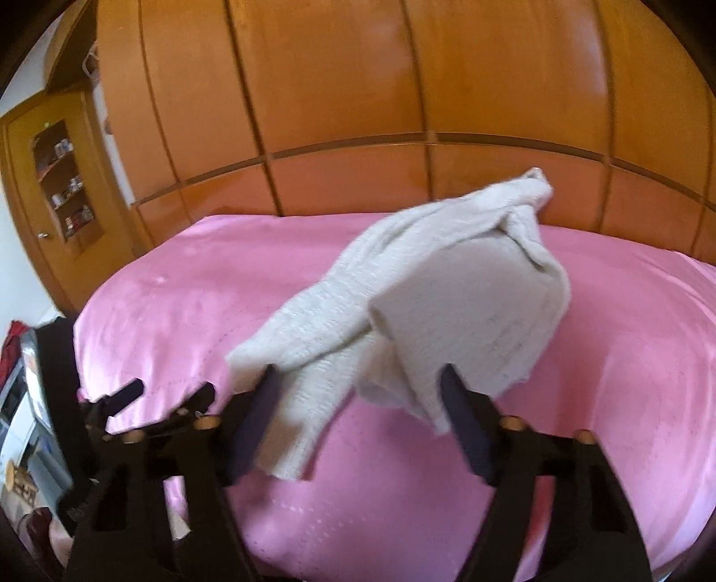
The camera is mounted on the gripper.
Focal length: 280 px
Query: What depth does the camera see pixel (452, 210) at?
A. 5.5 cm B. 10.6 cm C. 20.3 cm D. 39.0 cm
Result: D. 39.0 cm
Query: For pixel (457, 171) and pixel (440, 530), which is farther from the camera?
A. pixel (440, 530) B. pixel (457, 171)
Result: B. pixel (457, 171)
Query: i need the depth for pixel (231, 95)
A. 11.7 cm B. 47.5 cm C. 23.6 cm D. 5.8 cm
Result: B. 47.5 cm
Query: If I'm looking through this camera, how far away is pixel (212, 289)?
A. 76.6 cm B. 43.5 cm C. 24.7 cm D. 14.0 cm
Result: B. 43.5 cm
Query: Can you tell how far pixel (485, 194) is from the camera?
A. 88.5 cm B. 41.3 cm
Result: B. 41.3 cm
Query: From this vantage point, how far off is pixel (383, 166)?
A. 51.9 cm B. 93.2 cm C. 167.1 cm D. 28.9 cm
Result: A. 51.9 cm
